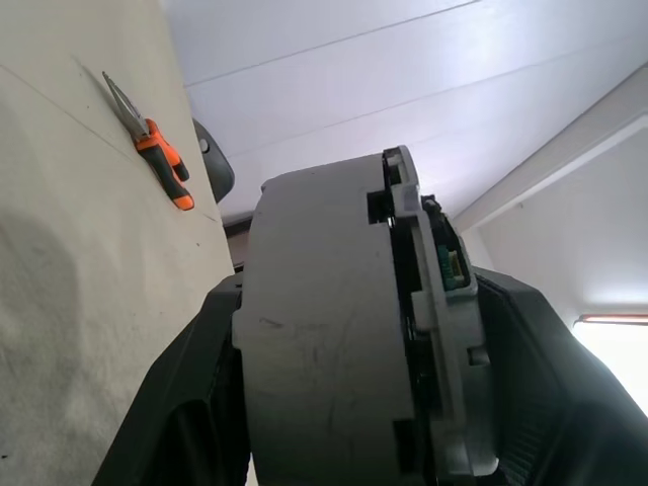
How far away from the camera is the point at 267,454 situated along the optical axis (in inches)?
2.51

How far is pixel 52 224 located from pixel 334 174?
0.549 feet

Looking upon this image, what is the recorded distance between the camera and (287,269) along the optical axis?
7.3 cm

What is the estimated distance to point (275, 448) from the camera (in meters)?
0.063

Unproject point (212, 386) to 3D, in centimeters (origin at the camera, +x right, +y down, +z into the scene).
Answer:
(-1.7, 2.2, 6.0)

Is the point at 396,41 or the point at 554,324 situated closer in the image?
the point at 554,324

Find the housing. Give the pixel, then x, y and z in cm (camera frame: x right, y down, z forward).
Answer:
(324, 334), at (0.0, 1.5, 6.6)

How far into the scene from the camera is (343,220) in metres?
0.077

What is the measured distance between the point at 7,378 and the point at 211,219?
1.270 feet

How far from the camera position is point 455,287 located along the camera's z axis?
0.236ft

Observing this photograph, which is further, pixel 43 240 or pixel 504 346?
pixel 43 240

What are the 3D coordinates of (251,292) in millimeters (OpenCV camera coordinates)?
(-13, 8, 71)

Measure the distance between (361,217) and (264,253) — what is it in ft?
0.065

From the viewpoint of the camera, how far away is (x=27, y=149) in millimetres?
191

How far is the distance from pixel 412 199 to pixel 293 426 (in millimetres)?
47

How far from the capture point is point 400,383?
62mm

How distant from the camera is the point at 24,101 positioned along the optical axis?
20.1 cm

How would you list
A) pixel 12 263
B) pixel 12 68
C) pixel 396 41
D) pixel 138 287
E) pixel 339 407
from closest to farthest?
1. pixel 339 407
2. pixel 12 263
3. pixel 12 68
4. pixel 138 287
5. pixel 396 41
